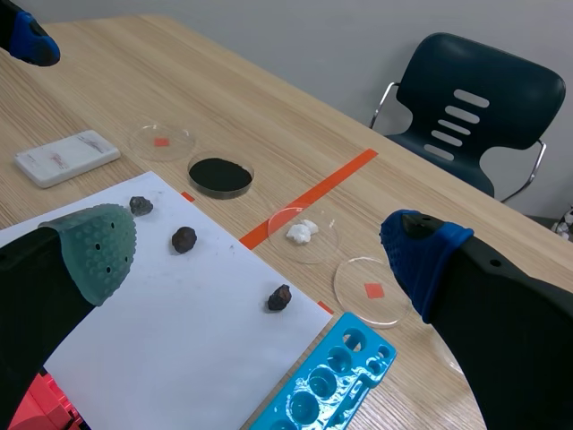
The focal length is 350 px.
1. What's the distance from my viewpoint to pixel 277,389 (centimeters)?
Estimated at 31 centimeters.
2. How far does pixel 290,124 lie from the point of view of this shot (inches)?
I'd say 25 inches.
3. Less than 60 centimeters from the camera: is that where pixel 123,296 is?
Yes
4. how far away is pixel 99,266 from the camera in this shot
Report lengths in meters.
0.10 meters, roughly.
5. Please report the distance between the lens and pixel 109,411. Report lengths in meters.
Roughly 0.27 meters.
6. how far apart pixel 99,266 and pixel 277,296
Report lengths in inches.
Roughly 10 inches in a straight line.
